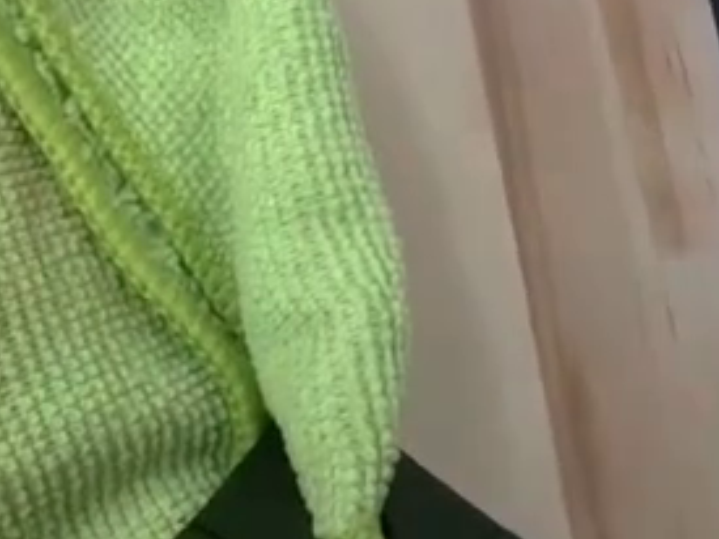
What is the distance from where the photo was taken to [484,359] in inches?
5.45

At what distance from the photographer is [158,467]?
0.334 ft

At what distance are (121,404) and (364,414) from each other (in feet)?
0.100

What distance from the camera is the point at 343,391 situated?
92mm

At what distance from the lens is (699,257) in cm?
18.8

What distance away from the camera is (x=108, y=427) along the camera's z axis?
98 mm

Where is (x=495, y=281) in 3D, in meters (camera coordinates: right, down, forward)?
(0.022, 0.002, 0.145)

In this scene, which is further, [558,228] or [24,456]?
[558,228]

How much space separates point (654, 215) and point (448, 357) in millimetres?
71

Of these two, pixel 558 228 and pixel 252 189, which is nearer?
pixel 252 189

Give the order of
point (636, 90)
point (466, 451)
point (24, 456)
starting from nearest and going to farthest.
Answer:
point (24, 456) < point (466, 451) < point (636, 90)

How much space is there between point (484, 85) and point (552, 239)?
0.099 feet

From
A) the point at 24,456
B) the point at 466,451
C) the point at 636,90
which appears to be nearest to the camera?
the point at 24,456

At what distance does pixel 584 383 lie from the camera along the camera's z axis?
0.153 meters

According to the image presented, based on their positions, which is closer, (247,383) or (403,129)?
(247,383)

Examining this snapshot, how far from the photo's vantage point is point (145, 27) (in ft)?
0.367

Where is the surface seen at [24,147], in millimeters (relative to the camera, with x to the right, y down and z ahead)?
(-42, -15, 102)

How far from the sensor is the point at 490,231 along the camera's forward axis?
0.147 meters

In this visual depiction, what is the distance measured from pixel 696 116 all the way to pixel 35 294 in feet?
0.520

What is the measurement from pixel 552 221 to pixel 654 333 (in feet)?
0.108

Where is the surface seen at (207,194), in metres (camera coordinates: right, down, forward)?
(-0.020, -0.010, 0.109)

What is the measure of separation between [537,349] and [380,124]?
0.152 ft

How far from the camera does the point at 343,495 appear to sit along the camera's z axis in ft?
0.270
